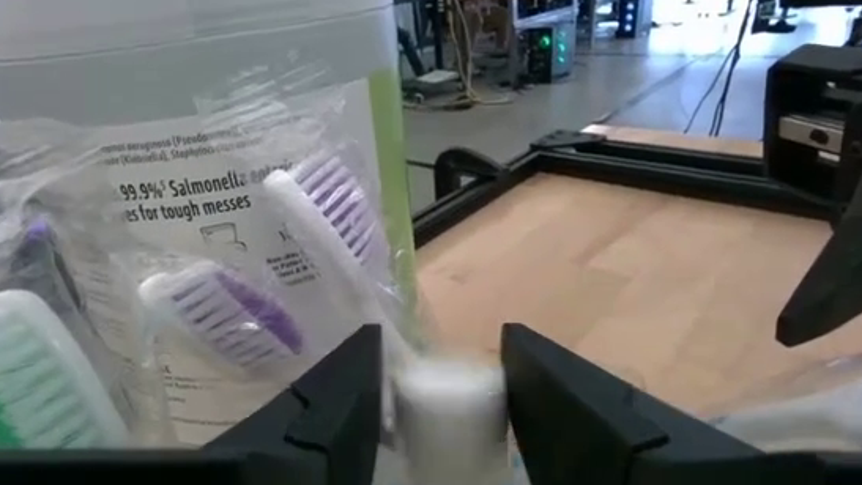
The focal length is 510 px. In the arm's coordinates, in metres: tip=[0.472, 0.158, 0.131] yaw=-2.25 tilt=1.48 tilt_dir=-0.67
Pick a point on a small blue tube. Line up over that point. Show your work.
Small blue tube: pixel (446, 436)
Going straight down, the gripper lands: below the image
Gap right in the image ≈ 0.000 m
Gap up in the image ≈ -0.021 m (measured parallel to the ground, though from here the point appears above the landing spot)
Image right, in the arm's axes = (cos(yaw), sin(yaw)) = (cos(-2.25), sin(-2.25)) = (-0.628, -0.778)
Image up, in the arm's axes = (-sin(yaw), cos(yaw)) = (0.778, -0.628)
Move = gap right * image right + gap up * image up = 0.000 * (-0.628, -0.778) + (-0.021) * (0.778, -0.628) = (-0.016, 0.013) m
New position = tip + move = (0.472, 0.158) + (-0.016, 0.013) = (0.456, 0.171) m
Distance to move = sqrt((-0.016)^2 + 0.013^2) = 0.021 m
Lined up before the move (within 0.02 m)? 0.021 >= 0.02, so no
